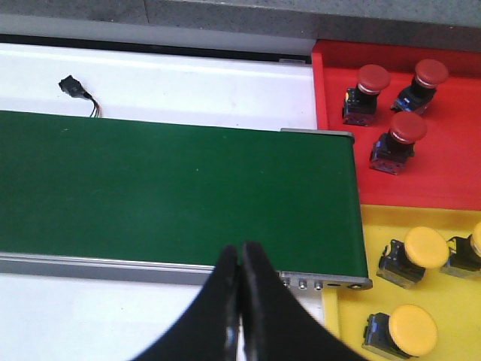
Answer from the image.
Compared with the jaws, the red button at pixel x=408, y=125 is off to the right.
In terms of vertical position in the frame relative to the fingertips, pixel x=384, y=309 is further down.
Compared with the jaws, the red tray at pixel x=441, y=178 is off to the right.
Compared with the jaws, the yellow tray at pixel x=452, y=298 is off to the right.
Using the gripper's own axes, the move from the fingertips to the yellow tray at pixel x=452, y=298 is 21.2cm right, 17.8cm down and 20.2cm forward.
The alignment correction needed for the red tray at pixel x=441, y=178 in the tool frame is 24.2cm right and 9.2cm down.
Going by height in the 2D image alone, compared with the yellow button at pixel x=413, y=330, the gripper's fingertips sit higher.
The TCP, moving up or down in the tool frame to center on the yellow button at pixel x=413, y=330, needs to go 14.3cm down.
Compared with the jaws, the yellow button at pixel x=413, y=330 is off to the right.
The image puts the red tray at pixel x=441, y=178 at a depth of 44.5cm.
